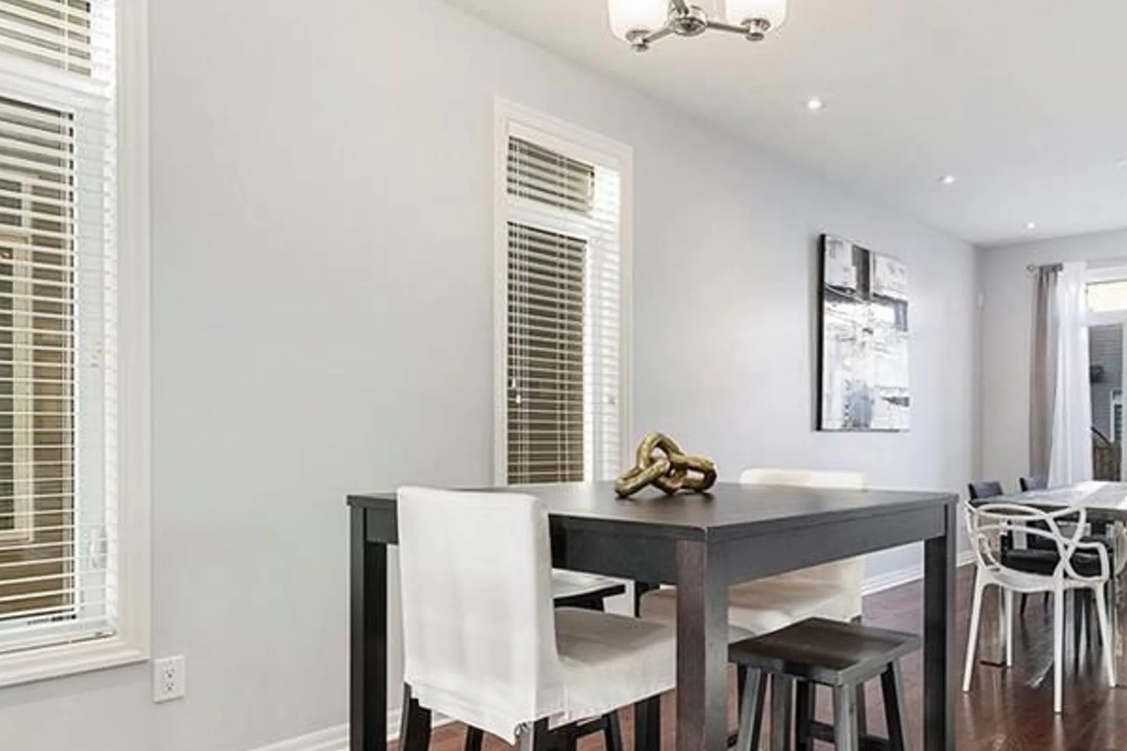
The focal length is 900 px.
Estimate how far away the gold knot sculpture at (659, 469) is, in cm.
210.4
